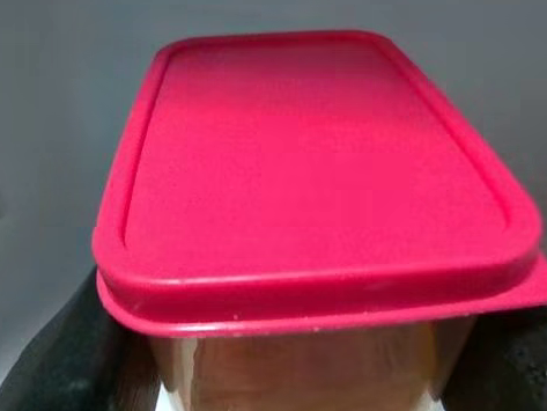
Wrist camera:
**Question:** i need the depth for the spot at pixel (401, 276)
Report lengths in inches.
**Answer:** It's 2.2 inches away.

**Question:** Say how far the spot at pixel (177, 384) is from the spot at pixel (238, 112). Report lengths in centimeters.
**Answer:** Somewhere around 4.7 centimeters.

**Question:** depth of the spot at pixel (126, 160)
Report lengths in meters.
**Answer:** About 0.072 meters from the camera.

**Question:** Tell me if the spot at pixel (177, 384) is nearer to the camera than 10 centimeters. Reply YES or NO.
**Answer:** YES

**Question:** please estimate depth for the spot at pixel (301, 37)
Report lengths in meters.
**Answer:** Looks like 0.111 meters.

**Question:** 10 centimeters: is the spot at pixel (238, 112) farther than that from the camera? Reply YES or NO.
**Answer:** NO

